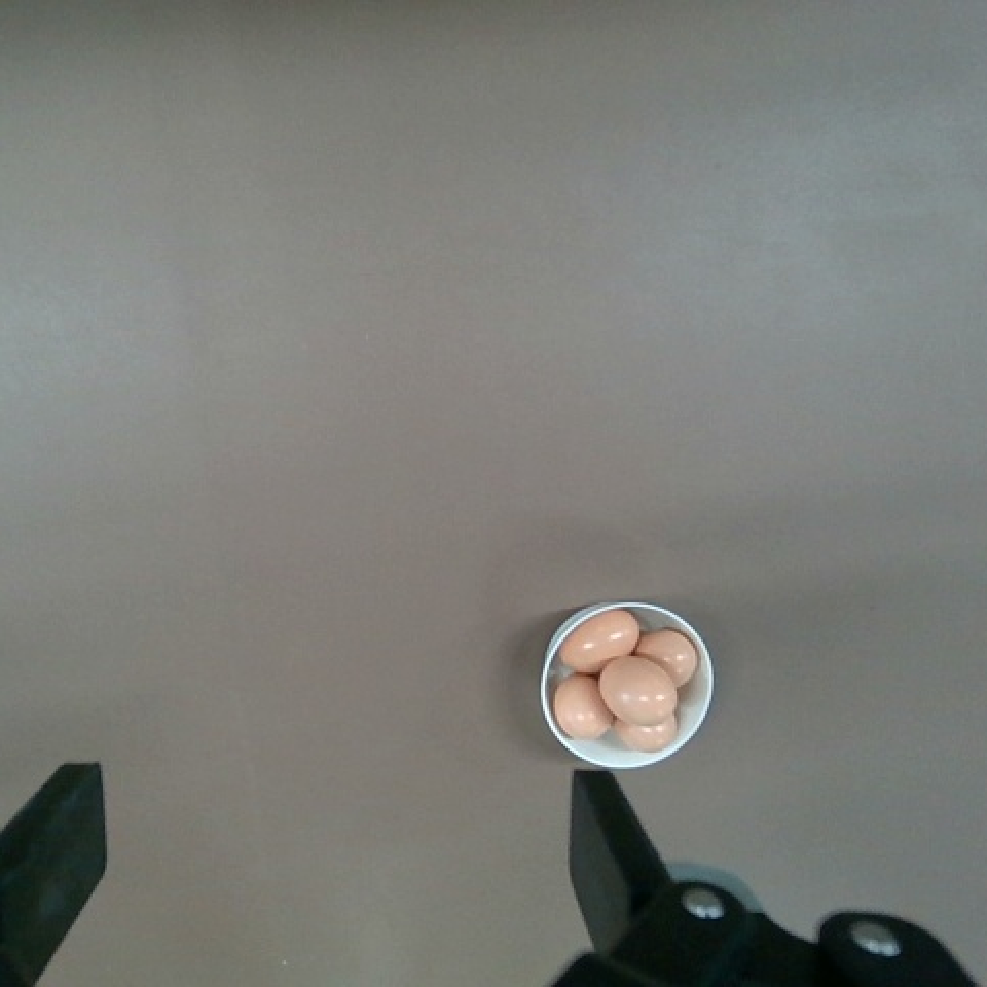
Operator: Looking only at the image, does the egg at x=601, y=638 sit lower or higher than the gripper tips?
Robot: higher
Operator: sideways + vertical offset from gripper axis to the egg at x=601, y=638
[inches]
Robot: 6.1 right, 3.2 down
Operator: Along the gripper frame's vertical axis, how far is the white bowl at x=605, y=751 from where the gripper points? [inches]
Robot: 6.4 down
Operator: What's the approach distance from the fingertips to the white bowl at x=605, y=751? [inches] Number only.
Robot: 14.6
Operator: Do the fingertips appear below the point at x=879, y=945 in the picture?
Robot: no
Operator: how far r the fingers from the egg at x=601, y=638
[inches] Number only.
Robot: 16.3
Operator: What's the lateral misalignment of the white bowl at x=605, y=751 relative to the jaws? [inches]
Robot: 6.3 right
